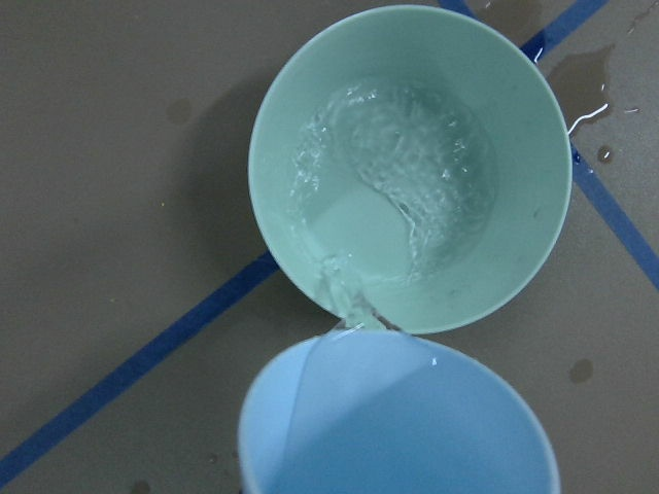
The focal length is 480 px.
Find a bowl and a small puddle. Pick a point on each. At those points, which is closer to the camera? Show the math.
Bowl: at (534, 241), depth: about 18.3 cm
Small puddle: at (587, 103), depth: about 22.4 cm
Depths: 18.3 < 22.4
Closer: bowl
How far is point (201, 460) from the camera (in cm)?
21.2
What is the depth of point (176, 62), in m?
0.21
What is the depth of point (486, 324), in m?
0.22
